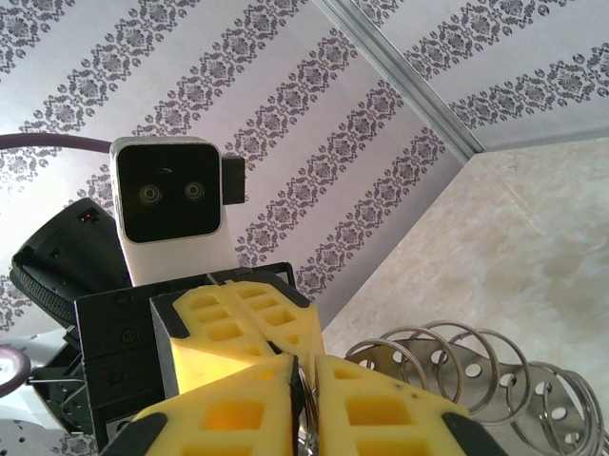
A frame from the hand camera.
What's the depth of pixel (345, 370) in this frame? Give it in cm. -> It's about 8.1 cm away.
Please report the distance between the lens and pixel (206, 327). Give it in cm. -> That's 11.8 cm.
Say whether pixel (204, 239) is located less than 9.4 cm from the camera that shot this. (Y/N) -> N
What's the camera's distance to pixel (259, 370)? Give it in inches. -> 3.2 in from the camera.
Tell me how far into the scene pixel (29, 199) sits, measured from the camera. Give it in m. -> Close to 0.651 m.
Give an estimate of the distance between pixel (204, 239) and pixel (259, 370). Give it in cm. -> Looks like 10.4 cm.
